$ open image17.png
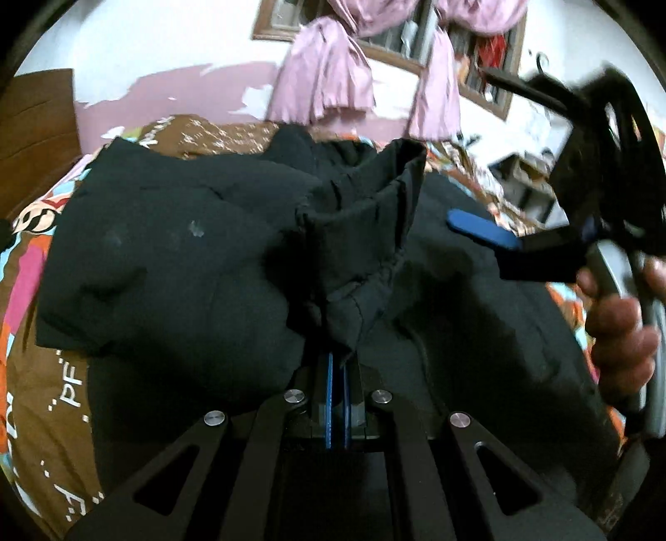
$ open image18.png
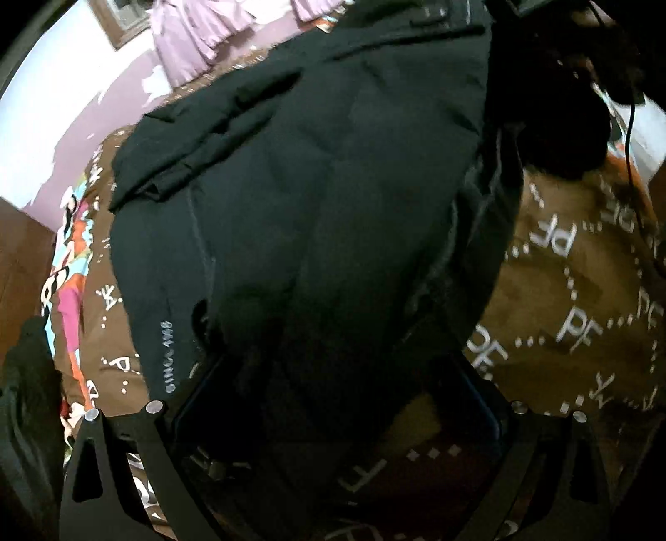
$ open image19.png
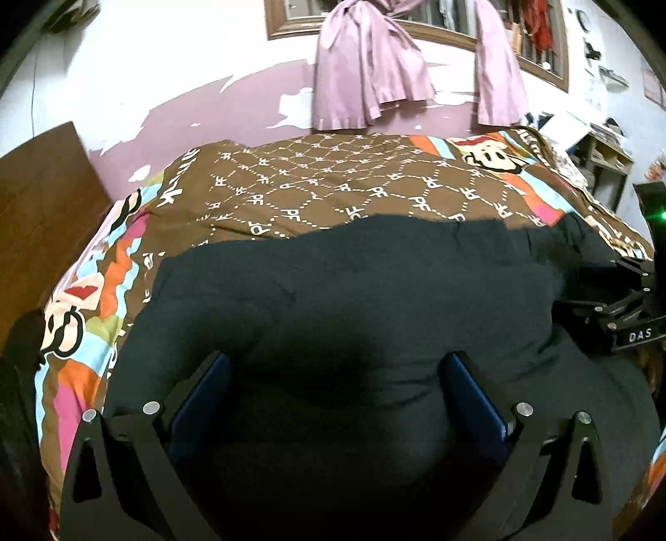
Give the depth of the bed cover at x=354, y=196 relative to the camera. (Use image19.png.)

16.3 inches

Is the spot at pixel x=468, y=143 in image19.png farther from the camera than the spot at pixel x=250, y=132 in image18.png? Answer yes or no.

Yes

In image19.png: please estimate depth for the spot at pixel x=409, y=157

19.2 inches

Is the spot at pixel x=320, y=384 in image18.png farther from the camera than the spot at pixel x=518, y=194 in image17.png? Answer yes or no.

No

